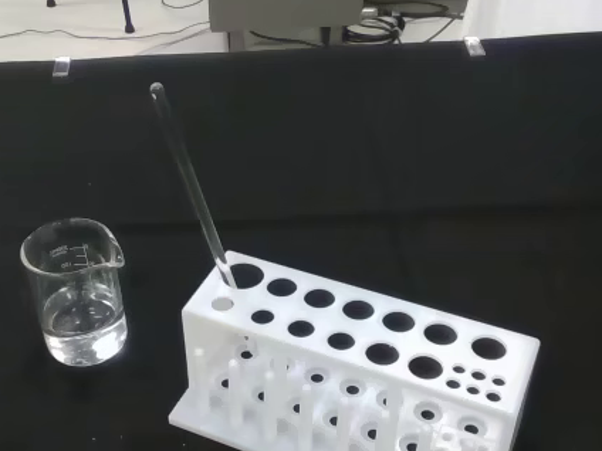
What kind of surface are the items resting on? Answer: A black, cloth-like surface
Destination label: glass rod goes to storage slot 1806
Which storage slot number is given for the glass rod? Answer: The glass rod goes to storage slot 1806.
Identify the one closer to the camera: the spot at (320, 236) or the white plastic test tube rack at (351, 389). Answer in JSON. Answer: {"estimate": "white plastic test tube rack at (351, 389)"}
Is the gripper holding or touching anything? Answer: No gripper is visible in the photo, so nothing can be seen being held or touched by one.
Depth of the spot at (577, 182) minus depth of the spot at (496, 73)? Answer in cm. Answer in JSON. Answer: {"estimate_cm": -17.0}
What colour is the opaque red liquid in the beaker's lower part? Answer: The liquid in the beaker is not red or opaque; it is clear and colourless.
